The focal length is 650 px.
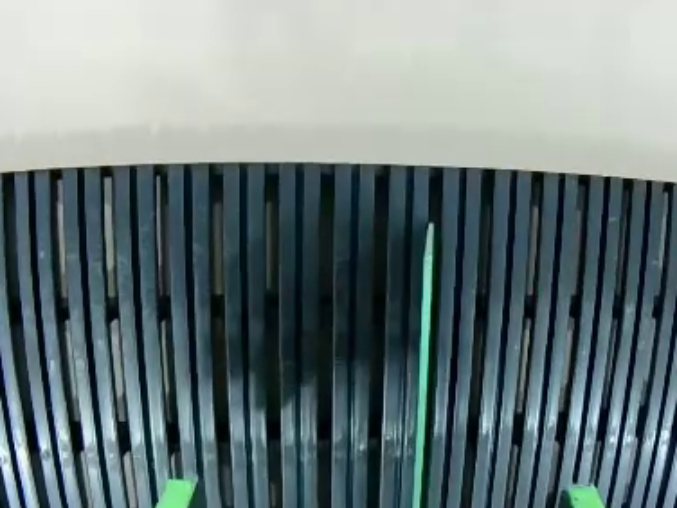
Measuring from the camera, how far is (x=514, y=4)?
0.20 m

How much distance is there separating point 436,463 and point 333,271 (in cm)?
7.1

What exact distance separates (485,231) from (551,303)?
3.3cm

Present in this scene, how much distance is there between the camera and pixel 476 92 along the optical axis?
0.20 metres

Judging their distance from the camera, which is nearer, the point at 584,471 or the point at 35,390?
the point at 35,390

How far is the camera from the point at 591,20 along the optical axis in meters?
0.20

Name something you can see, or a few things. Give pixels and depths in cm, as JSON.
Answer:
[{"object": "slotted rack", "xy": [157, 375], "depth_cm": 18.6}]

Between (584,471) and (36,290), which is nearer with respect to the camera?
(36,290)

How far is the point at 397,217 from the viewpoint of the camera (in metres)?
0.18

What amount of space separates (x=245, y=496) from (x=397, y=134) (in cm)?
12.5

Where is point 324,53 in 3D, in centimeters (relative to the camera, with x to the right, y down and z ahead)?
(-0.5, -6.4, 19.7)

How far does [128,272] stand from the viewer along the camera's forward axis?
0.594 feet

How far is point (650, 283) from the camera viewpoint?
0.646ft

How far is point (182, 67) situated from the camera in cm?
19.4

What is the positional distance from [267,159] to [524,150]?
84 mm

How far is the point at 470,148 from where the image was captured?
0.20 meters

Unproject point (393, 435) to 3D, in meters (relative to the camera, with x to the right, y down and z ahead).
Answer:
(0.017, 0.057, 0.196)

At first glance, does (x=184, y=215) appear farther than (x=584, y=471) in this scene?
No
